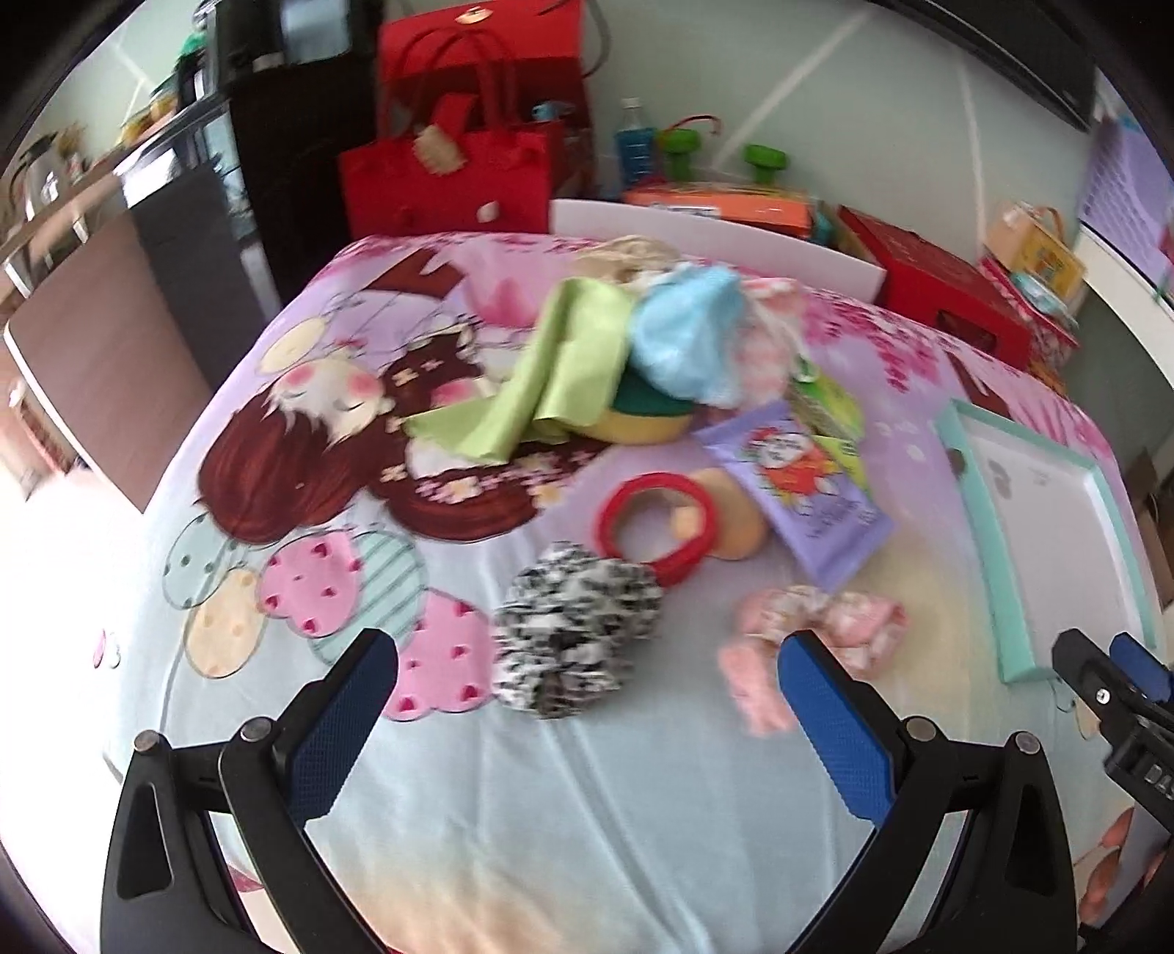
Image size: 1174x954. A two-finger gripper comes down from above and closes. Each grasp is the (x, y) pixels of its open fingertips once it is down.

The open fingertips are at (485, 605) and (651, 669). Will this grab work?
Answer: Yes

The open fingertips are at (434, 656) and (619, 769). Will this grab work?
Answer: No

